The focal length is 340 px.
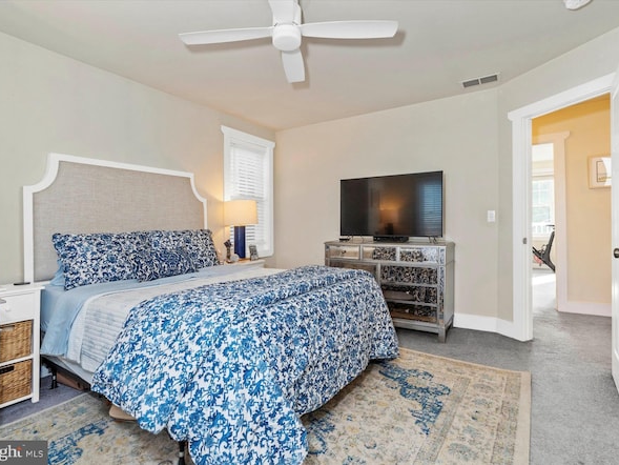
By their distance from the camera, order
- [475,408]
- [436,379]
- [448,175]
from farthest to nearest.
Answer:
1. [448,175]
2. [436,379]
3. [475,408]

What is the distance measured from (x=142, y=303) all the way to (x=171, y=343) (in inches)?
16.4

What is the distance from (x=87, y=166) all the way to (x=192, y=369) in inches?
92.4

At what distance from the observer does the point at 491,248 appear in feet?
12.1

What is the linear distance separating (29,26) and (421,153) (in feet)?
12.2

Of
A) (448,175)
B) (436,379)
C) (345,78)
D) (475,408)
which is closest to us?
(475,408)

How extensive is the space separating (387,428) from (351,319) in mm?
656

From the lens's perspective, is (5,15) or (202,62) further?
(202,62)

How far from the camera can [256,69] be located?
311cm

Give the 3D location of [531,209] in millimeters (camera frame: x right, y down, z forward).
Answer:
(2205, -226, 3416)

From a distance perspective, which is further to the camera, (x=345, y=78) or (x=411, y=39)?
(x=345, y=78)

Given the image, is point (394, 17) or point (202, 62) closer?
point (394, 17)

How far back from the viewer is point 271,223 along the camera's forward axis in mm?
5046

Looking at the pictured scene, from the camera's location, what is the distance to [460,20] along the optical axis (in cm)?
240

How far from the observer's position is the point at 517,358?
2.95 m

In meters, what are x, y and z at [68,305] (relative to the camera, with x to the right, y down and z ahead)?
(-1.55, 0.47, 2.21)

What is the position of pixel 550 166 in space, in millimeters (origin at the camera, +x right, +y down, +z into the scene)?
(5460, -1492, 7794)

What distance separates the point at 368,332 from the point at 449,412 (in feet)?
2.31

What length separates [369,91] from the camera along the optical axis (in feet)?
12.0

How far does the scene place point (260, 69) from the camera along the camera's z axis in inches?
123

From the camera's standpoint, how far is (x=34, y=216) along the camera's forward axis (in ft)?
8.56

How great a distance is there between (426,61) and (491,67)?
66 cm

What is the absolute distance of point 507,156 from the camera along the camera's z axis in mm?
3488
